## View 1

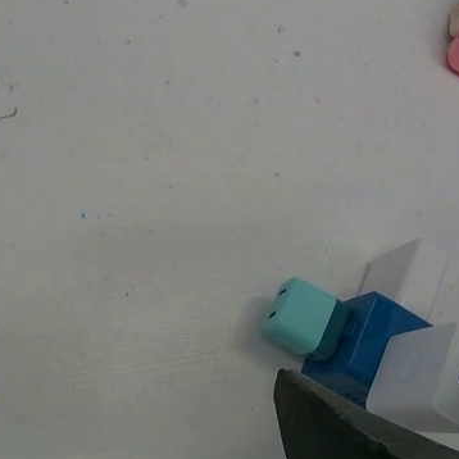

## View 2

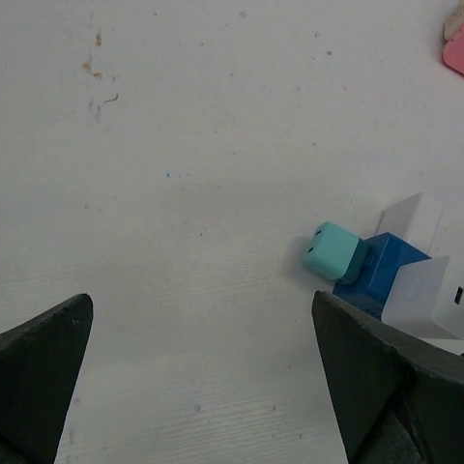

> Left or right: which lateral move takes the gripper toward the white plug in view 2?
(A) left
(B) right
B
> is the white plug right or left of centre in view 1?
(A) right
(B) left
A
